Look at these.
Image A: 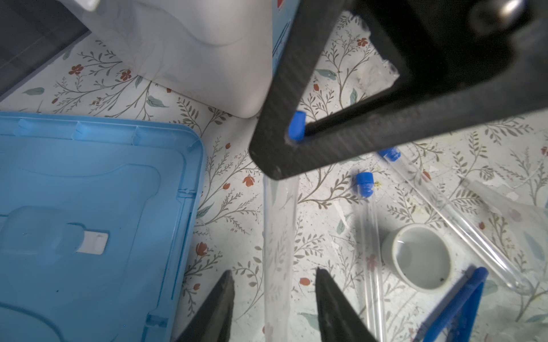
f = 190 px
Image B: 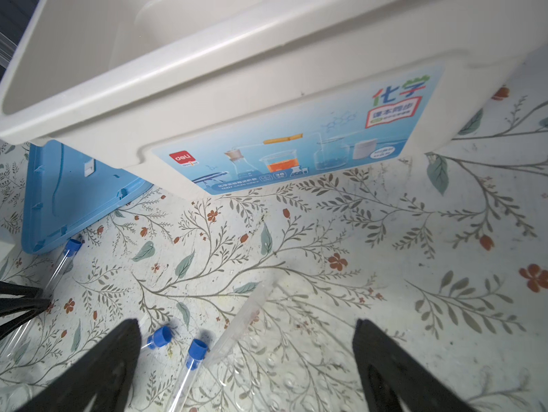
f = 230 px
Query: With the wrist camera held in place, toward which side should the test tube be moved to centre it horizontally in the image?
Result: Right.
